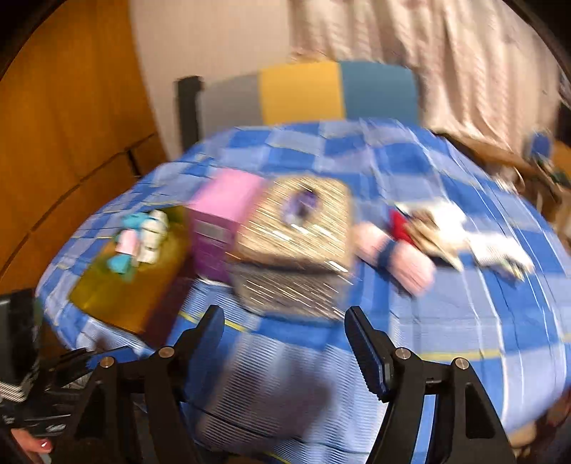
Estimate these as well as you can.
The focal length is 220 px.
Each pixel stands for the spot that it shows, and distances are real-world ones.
the spot at (346, 256) ↔ the spot at (110, 306) distance	398 millimetres.
estimated depth of the spot at (110, 306)	297 millimetres.
the spot at (249, 218)-the spot at (373, 365) closer to camera	The spot at (373, 365).
more remote of the spot at (107, 320) and the spot at (344, 348)	The spot at (107, 320).
the spot at (107, 320) distance from the spot at (249, 218)	312 millimetres.
Euclidean the spot at (373, 365)–the spot at (182, 294)	262 millimetres.
